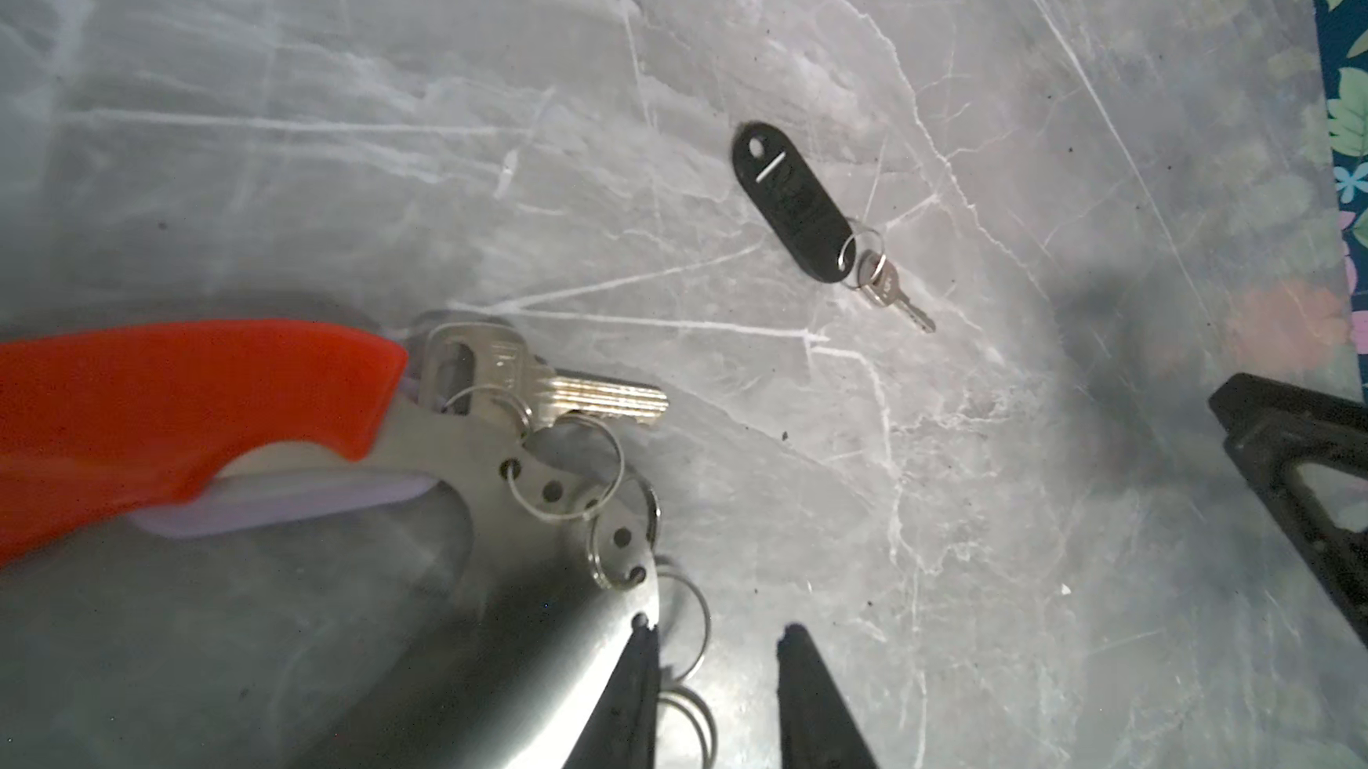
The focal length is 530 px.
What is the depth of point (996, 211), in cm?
20.3
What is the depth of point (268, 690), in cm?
8.9
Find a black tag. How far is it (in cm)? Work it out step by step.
Pixel: (794, 207)
Endpoints: (740, 128), (846, 274)
Apparent span = √((846 − 740)² + (274 − 128)²) = 180 px
Physical span ≈ 4.9 cm
Depth = focal length × physical span / apparent span = 530 × 4.9 / 180 = 14.4 cm
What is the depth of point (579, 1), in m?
0.13
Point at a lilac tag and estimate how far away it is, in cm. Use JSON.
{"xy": [284, 505], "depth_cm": 9.2}
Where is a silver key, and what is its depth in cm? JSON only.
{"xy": [561, 389], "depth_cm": 11.6}
